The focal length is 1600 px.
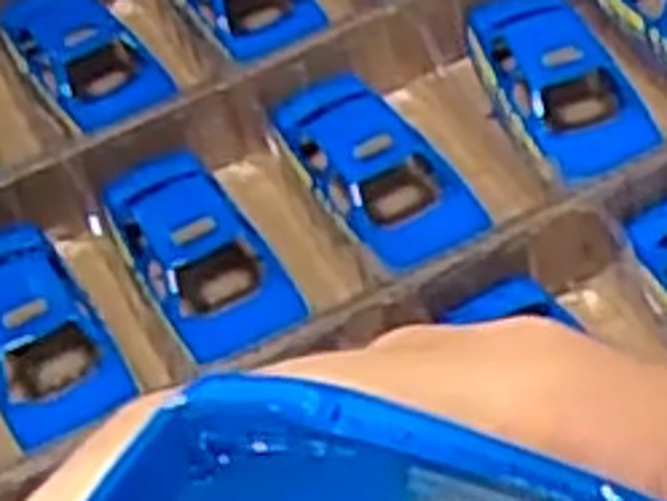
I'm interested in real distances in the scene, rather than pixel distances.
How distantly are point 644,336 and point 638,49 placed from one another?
0.146 metres

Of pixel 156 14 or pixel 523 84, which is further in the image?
pixel 156 14

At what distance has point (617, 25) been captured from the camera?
2.262 ft

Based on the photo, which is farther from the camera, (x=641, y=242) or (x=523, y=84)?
(x=523, y=84)

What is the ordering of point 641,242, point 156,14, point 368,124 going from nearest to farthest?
point 641,242 < point 368,124 < point 156,14

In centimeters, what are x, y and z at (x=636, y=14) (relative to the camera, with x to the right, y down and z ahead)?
(13.3, -10.3, 69.5)

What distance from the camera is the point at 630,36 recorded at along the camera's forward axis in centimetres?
68.9

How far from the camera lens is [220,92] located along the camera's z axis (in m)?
0.672

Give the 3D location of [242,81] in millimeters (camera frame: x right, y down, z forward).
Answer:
(-38, -71, 670)

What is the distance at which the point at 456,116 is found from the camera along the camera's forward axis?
0.687 metres

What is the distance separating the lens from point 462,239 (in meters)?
0.590

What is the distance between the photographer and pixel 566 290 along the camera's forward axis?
613 mm

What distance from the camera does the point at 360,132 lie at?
65.3cm

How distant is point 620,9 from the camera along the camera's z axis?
27.05 inches

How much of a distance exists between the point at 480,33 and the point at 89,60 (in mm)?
184

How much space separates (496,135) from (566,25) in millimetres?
55

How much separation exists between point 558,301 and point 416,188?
0.093 metres

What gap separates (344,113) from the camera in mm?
659

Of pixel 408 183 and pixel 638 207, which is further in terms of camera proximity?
pixel 408 183

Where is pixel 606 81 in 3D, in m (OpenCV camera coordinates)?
(0.115, -0.071, 0.671)

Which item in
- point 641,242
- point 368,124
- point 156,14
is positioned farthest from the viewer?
point 156,14

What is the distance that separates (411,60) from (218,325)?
17.9cm

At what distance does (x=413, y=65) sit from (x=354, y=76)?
0.114ft
